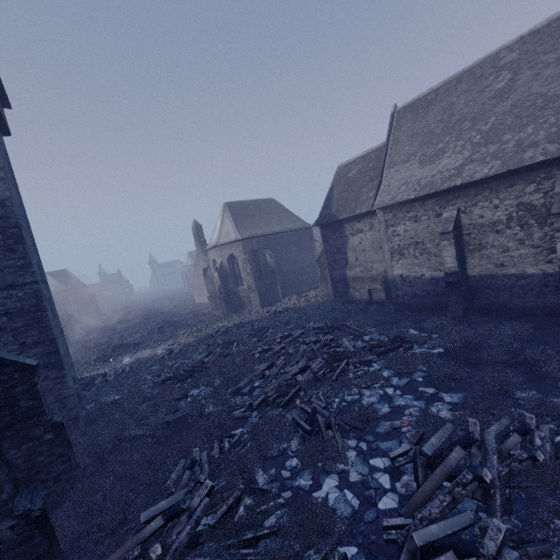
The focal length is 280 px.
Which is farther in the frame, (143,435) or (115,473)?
(143,435)

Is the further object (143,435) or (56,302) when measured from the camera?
(56,302)

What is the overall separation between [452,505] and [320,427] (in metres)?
3.54

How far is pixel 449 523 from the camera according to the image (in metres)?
4.87

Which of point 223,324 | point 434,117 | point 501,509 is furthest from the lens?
point 223,324

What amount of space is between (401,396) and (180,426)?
806 centimetres

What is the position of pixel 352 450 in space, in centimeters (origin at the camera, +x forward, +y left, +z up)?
(746, -192, -454)

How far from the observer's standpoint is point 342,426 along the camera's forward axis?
8.35 m

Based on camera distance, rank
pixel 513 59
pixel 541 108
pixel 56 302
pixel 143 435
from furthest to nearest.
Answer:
pixel 56 302, pixel 513 59, pixel 541 108, pixel 143 435

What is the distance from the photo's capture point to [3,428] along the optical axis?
25.2 feet

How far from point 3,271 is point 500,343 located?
19.5m

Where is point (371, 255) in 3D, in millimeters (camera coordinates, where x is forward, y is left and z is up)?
(20094, -6562, 1727)

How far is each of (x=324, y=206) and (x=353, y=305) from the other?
28.1 feet

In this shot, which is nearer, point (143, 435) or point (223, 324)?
point (143, 435)

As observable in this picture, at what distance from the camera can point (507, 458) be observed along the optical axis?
5980 millimetres

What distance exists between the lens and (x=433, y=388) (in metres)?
9.30

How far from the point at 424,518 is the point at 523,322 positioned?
467 inches

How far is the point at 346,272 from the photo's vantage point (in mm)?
22297

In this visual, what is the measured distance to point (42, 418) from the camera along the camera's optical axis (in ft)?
26.8

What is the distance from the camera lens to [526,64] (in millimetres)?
13023

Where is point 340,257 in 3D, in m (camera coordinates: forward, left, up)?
(22.44, -4.87, 1.79)

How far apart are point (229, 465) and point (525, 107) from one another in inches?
724

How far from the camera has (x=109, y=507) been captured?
7051mm
